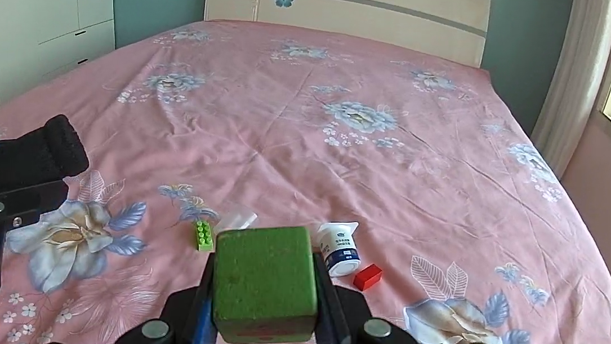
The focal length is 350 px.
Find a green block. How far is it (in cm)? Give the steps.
Location: (266, 300)
Opposite edges: (213, 287), (315, 284)
Size in the image = sqrt((315 - 213)^2 + (287 - 284)^2) = 102 px
Real size ≈ 2.9 cm
Distance = focal length * real size / size in the image = 350 * 2.9 / 102 = 10.0 cm
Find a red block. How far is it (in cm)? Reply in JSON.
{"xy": [369, 275], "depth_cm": 46.5}
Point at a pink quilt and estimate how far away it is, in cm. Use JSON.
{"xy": [303, 127], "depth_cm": 86.2}
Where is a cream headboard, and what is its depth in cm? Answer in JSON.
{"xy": [435, 18], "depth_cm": 169.2}
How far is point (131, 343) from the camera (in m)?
0.071
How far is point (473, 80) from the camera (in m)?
1.512
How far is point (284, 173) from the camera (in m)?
0.691
